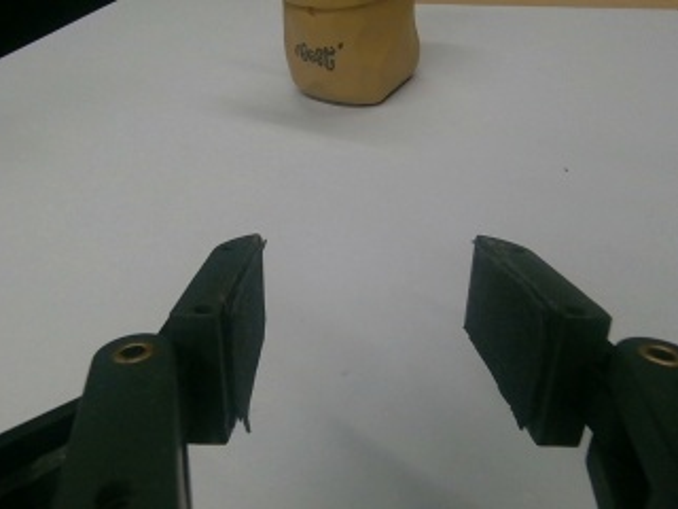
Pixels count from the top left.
**Question:** I need to know which is nearer the camera, the spot at pixel (x=416, y=308) or the spot at pixel (x=617, y=117).
**Answer:** spot at pixel (x=416, y=308)

**Question:** Does the camera see the spot at pixel (x=208, y=287) from a shorter distance than the spot at pixel (x=361, y=151)?
**Answer:** yes

**Question:** Guess how far the cup @ (x=350, y=51) is from the lens. In m, please. Leave out the unit.
**Answer:** 0.259

